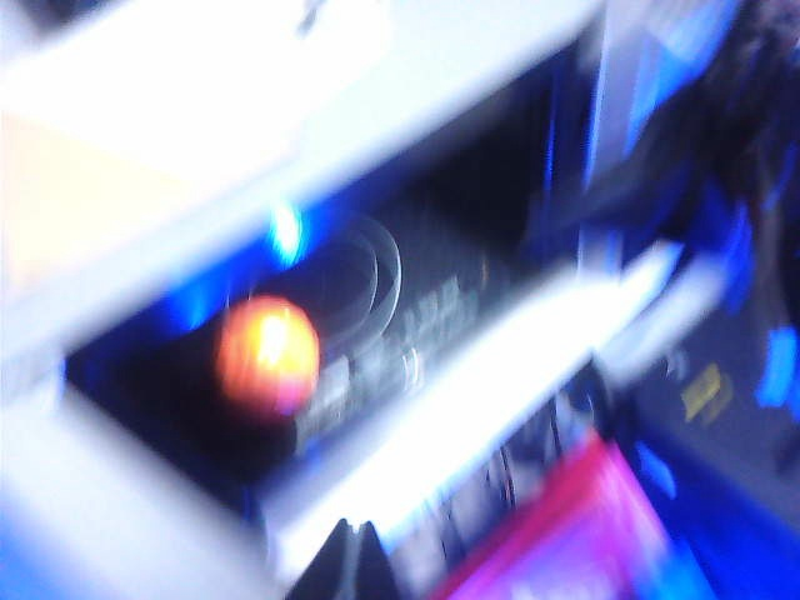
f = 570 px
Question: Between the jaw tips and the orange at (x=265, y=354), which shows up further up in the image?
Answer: The orange at (x=265, y=354) is further up in the image.

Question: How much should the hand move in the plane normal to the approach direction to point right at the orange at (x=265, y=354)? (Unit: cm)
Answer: Go 9.1cm to the left and 13.8cm down.

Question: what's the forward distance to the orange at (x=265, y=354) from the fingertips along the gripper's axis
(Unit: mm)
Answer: Still 253mm.

